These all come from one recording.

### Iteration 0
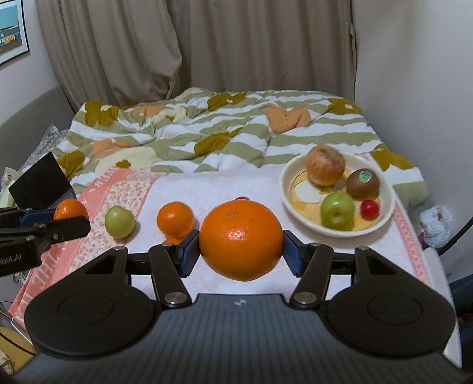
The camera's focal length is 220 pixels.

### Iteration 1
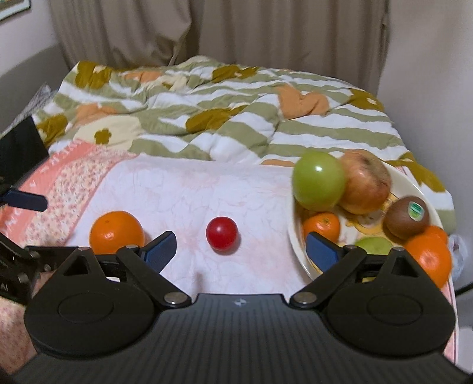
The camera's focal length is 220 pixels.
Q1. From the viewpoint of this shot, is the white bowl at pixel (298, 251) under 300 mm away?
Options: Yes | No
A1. Yes

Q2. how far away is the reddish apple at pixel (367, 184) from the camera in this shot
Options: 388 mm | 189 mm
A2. 189 mm

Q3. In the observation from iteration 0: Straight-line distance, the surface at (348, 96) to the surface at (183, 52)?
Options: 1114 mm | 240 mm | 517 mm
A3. 1114 mm

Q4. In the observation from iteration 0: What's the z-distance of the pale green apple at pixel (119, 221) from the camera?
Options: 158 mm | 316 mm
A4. 316 mm

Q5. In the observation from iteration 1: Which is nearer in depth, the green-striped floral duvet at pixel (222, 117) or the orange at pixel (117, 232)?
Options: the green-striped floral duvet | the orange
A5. the orange

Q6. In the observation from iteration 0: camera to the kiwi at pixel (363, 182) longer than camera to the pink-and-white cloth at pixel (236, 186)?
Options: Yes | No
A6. No

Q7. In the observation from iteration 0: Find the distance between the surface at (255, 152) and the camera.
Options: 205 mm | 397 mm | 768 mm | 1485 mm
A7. 768 mm

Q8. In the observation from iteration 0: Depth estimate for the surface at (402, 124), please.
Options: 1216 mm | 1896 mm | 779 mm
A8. 779 mm

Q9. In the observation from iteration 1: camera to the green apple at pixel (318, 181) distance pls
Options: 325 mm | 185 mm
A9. 185 mm

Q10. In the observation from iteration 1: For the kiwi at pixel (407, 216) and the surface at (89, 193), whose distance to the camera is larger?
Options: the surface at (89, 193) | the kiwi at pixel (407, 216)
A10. the surface at (89, 193)

